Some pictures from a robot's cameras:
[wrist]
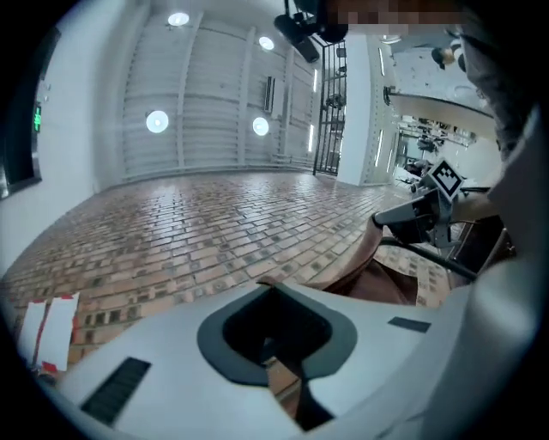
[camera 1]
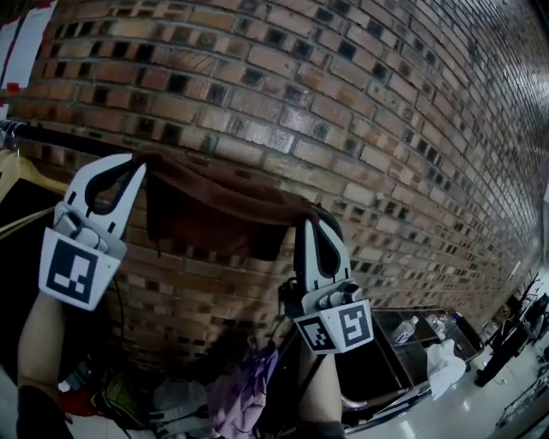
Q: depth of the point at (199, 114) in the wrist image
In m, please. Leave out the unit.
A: 2.85
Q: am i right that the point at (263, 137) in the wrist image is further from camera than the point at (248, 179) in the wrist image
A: yep
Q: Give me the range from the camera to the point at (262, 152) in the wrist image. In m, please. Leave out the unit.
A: 4.51
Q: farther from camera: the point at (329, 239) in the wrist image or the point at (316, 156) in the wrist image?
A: point at (316, 156) in the wrist image
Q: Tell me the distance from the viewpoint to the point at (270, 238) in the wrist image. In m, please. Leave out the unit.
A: 0.62
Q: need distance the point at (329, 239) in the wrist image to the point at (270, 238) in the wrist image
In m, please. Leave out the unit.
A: 0.31
